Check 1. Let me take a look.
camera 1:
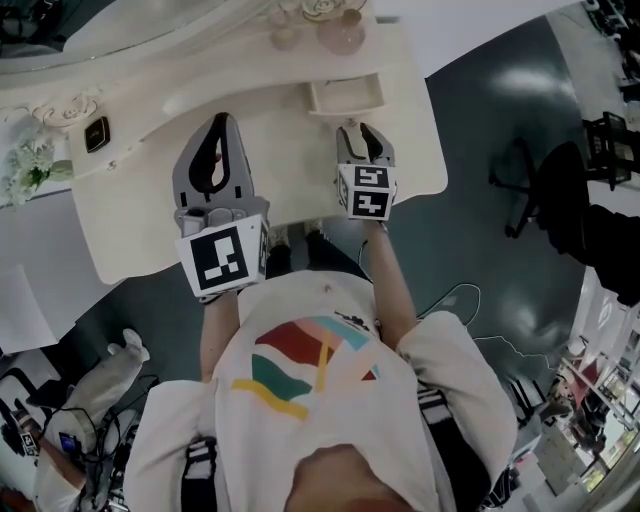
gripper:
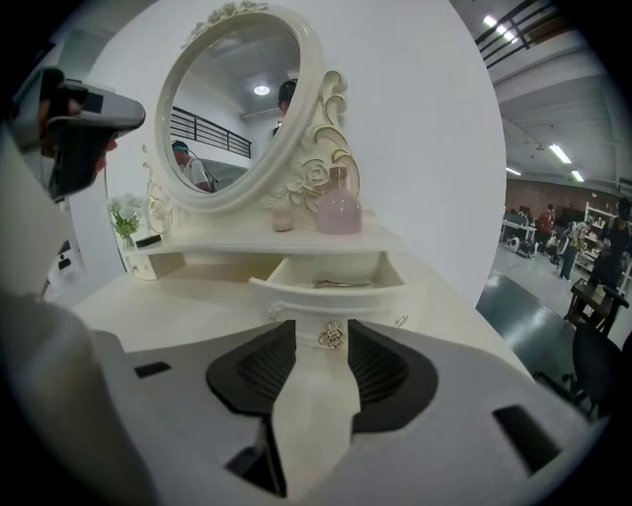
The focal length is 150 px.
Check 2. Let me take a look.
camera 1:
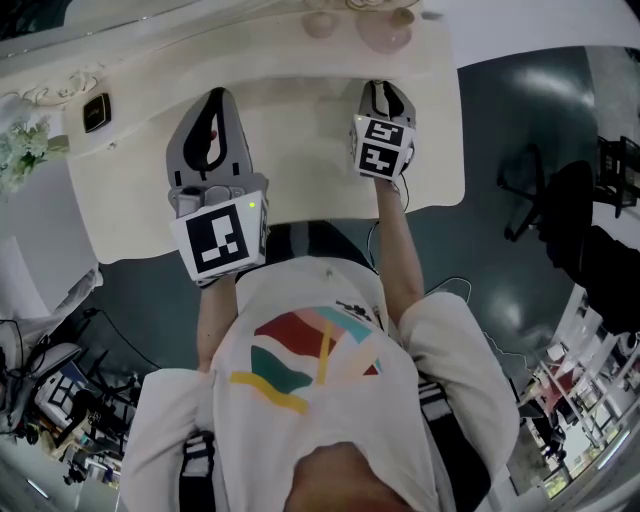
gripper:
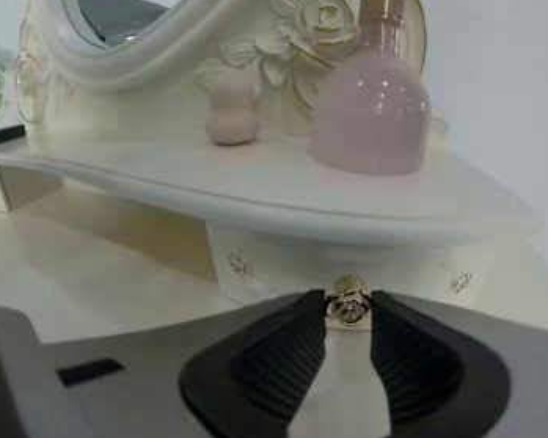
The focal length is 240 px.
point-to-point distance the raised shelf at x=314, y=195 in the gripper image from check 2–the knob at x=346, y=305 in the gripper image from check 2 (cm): 5.4
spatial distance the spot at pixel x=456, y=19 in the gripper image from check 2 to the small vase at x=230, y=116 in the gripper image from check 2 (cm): 21.8
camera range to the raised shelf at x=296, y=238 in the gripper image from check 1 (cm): 22.6
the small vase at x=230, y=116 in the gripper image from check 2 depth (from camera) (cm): 17.6
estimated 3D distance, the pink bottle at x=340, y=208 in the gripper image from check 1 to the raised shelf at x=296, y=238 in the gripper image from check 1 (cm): 8.3
